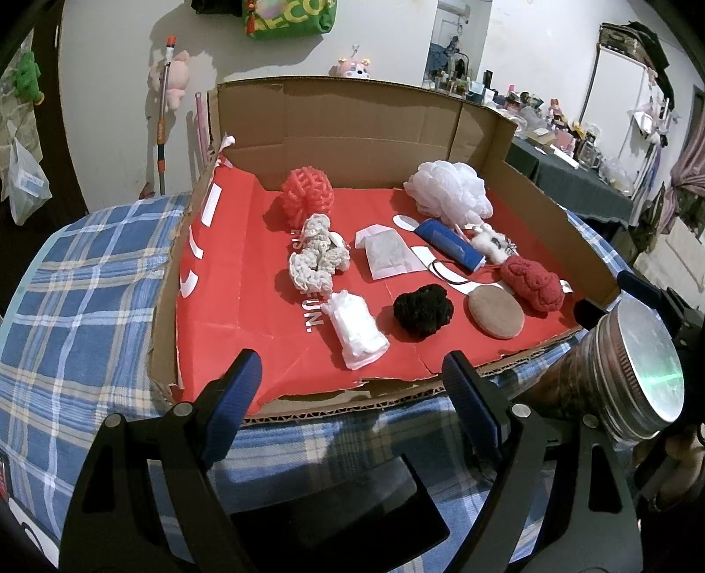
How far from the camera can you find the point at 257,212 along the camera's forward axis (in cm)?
25.7

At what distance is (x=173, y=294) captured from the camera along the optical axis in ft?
0.386

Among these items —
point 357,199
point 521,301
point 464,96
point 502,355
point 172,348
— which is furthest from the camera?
point 464,96

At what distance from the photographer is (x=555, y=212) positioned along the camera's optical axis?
0.771ft

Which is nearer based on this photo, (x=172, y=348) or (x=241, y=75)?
(x=172, y=348)

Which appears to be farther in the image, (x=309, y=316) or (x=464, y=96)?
(x=464, y=96)

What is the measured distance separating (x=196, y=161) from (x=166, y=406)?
1.211m

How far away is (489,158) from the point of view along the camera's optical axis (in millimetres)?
323

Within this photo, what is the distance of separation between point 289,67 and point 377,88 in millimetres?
906

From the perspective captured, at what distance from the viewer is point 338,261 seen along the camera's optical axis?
8.02 inches

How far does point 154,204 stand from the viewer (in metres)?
0.274

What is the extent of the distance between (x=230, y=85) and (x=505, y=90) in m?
1.480

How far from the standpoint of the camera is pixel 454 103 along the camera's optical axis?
10.43 inches

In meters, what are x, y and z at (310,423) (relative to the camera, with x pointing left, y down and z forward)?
(0.023, 0.081, 0.139)

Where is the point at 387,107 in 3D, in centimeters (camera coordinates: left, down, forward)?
(-4.3, -19.6, 26.0)

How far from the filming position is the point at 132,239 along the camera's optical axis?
226 millimetres

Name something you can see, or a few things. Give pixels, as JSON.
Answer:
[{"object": "jar", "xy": [635, 370]}]

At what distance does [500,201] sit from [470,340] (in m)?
0.232
